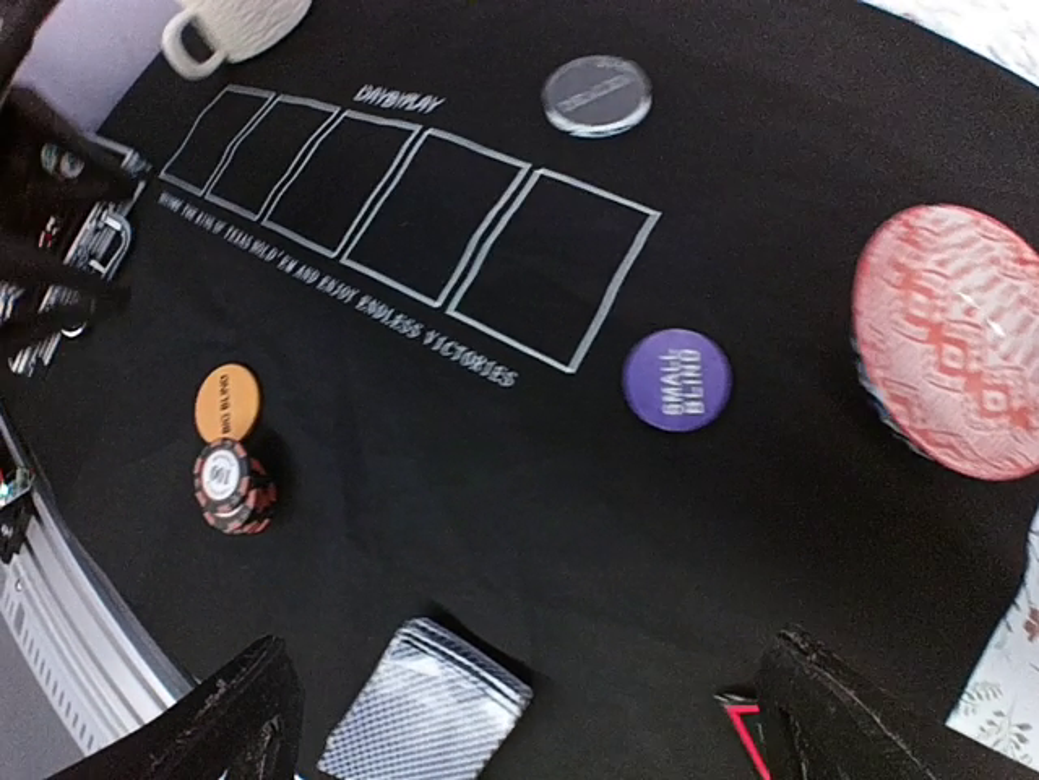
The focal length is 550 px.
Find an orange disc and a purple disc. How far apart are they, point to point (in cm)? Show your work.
Orange disc: pixel (229, 394), depth ≈ 28.9 cm
Purple disc: pixel (676, 372), depth ≈ 24.2 cm
Difference across the image ≈ 23.8 cm
Depth difference = 28.9 − 24.2 = 4.7 cm
Total distance = √(difference across the image² + depth difference²) = √(23.8² + 4.7²) = 24.3 cm
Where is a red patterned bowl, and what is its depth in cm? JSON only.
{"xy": [947, 280], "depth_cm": 20.6}
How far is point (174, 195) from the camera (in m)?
0.354
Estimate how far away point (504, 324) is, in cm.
26.8
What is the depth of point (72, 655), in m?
0.276
